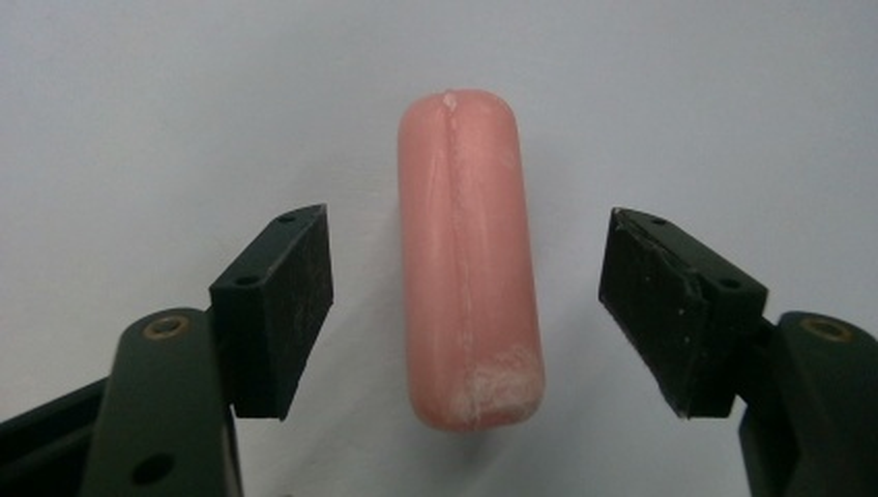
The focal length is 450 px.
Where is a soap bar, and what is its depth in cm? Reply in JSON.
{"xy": [477, 377], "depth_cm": 9.3}
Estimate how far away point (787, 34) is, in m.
0.177
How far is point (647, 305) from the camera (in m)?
0.089
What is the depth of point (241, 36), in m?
0.169
